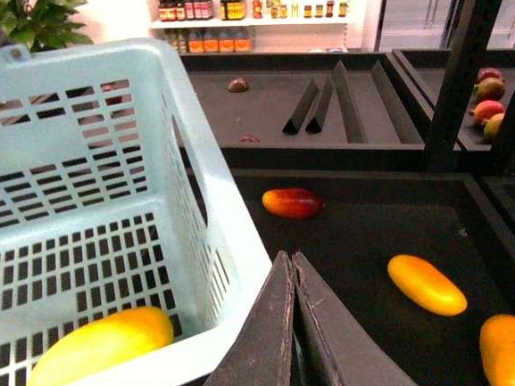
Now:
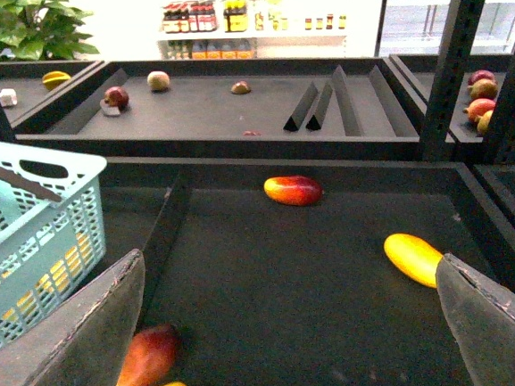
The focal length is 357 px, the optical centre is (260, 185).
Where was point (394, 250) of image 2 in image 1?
[398, 274]
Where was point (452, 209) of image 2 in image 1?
[458, 223]
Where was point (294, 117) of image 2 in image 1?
[293, 119]
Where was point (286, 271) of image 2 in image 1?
hidden
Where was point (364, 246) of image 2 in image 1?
[367, 265]
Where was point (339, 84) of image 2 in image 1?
[340, 81]
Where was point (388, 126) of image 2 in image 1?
[391, 128]
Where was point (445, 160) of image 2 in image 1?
[452, 170]
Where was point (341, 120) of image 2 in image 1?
[342, 122]
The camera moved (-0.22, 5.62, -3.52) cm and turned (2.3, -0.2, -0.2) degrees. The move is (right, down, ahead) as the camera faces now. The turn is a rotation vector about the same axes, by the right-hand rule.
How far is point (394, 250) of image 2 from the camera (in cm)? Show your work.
Match in image 1: (398, 274)
Lens distortion: small
With the camera's turn undone = (398, 274) rotated by (-2.3, 0.2, 0.2) degrees = (401, 290)
Parallax in y = 290 - 250 = 40 px
Pixels from centre = 290 - 185 = 105 px
Depth = (focal length * move down - pixels from centre * move ahead) / parallax = (357 * 5.62 - 105 * (-3.52)) / 40 = (2006.34 - (-369.6)) / 40 = 2375.94 / 40 = 59.4 cm
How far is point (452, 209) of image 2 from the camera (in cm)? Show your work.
Match in image 1: (458, 223)
Lens distortion: small
With the camera's turn undone = (458, 223) rotated by (-2.3, 0.2, 0.2) degrees = (460, 238)
Parallax in y = 238 - 209 = 29 px
Pixels from centre = 238 - 185 = 53 px
Depth = (focal length * move down - pixels from centre * move ahead) / parallax = (357 * 5.62 - 53 * (-3.52)) / 29 = (2006.34 - (-186.56)) / 29 = 2192.9 / 29 = 75.6 cm
